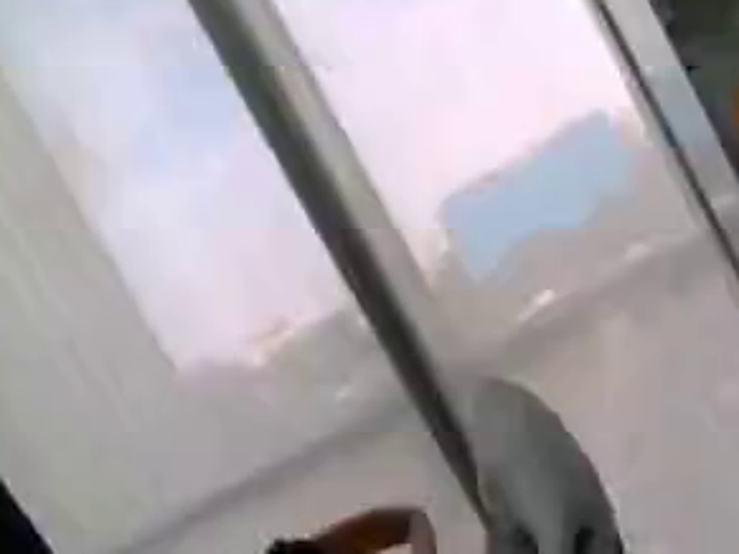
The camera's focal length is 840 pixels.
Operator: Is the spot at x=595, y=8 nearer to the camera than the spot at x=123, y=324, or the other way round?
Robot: The spot at x=595, y=8
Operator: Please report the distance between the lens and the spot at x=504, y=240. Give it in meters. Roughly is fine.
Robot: Approximately 1.7 m
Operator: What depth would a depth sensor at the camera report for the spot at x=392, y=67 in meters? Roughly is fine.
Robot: Approximately 1.8 m
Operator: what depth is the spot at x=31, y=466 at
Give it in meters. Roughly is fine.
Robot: Approximately 2.2 m
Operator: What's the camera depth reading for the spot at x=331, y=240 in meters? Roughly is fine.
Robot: Approximately 1.9 m
